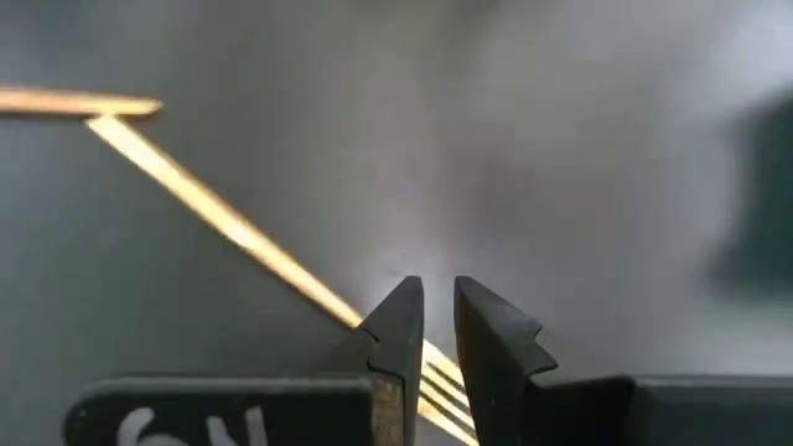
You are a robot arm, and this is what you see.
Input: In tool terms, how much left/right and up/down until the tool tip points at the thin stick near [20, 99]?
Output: left: 16.9 cm and up: 4.6 cm
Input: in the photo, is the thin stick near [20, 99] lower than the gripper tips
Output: nope
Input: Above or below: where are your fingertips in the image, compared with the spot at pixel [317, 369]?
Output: above
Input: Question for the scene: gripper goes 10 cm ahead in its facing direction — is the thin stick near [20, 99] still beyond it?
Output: nope
